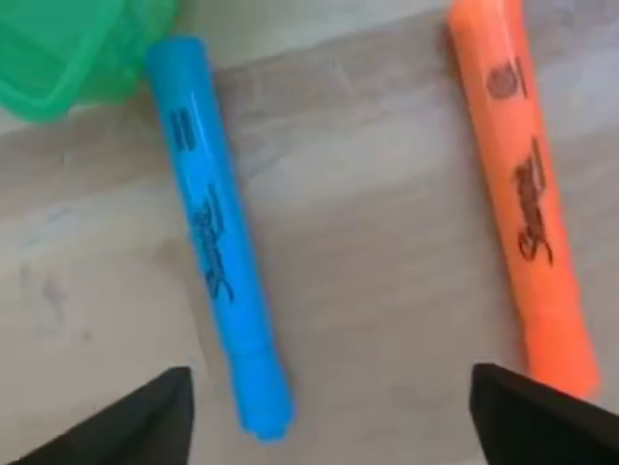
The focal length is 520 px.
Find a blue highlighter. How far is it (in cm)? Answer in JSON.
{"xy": [219, 258], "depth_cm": 15.7}
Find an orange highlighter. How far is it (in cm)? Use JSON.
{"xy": [528, 240], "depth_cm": 14.7}
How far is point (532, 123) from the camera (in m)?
0.141
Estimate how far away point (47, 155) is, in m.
0.171
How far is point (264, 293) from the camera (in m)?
0.170
